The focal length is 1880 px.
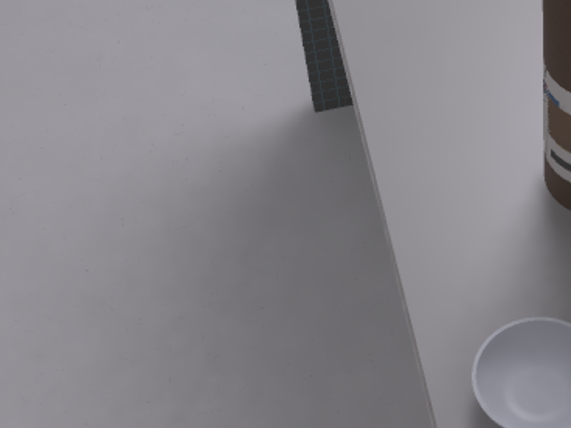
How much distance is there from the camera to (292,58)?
261.4cm

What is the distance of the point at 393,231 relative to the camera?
152.0cm

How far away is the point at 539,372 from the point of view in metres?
1.427

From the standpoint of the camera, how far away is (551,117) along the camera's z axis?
4.708 feet

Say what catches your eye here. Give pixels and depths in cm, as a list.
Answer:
- bowl (540,377): 142.4 cm

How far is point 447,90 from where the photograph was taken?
5.235 ft
